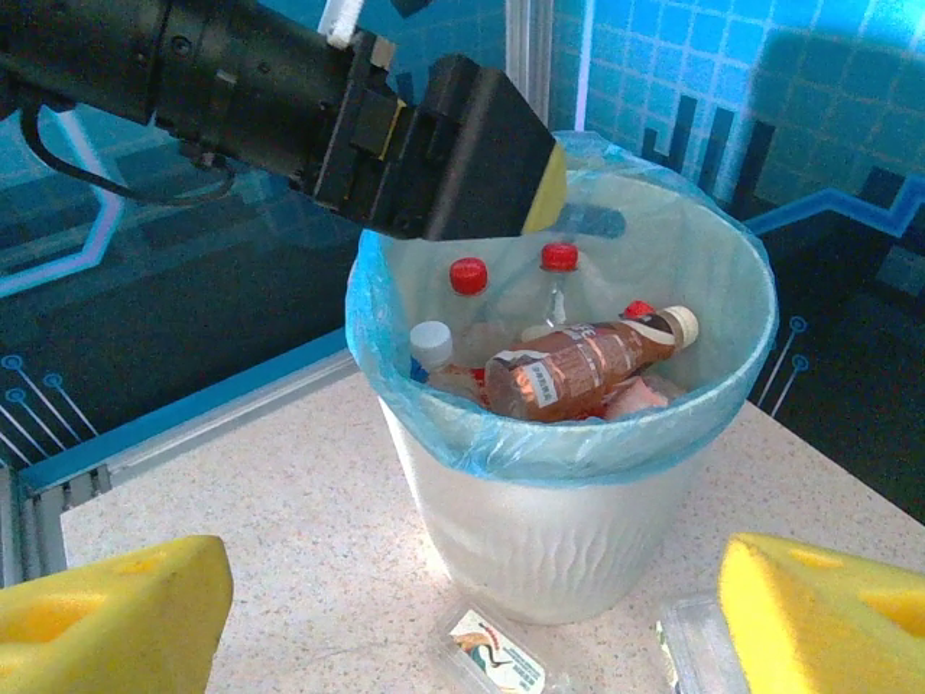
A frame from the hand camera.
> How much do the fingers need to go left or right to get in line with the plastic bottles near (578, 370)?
right 7.1 centimetres
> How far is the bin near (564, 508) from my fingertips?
24.0 centimetres
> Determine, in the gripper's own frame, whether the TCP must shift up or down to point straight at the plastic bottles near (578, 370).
down
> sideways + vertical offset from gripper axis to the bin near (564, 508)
right 5.4 centimetres / down 14.9 centimetres
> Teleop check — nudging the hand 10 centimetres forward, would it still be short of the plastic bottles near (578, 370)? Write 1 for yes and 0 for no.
1
